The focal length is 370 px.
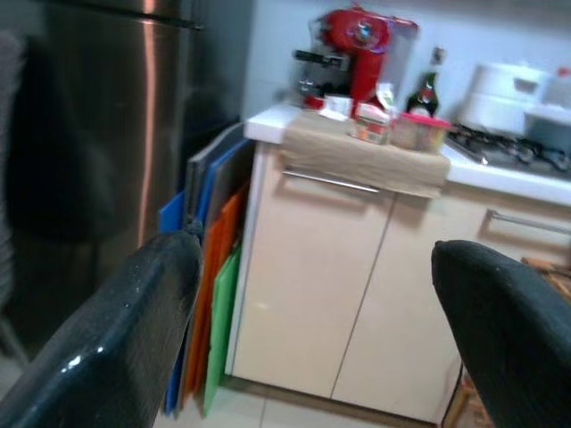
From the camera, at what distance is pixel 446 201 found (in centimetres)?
75.1

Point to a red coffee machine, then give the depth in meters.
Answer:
(361, 49), 0.956 meters

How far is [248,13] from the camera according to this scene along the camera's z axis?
40.90 inches

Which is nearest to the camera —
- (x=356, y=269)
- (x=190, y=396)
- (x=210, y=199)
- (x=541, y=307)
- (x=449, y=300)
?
(x=541, y=307)

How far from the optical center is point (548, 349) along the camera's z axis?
0.06 m

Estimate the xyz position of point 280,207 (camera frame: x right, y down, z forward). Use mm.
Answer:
(-16, -19, 802)

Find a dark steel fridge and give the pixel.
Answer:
(99, 135)

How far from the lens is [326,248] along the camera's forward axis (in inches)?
32.58

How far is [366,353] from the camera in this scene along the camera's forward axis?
3.037 ft

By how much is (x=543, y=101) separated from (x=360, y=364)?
2.981 ft

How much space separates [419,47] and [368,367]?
968 mm

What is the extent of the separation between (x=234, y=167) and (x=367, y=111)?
0.991 ft

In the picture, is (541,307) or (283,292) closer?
(541,307)

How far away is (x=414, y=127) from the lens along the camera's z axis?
2.320 feet

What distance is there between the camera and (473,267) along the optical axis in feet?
0.27

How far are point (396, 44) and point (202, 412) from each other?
1.11 m

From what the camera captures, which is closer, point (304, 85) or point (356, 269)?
point (356, 269)

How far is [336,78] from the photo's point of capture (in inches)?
45.82

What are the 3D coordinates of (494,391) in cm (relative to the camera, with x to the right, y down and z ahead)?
(4.2, 3.5, 7.3)
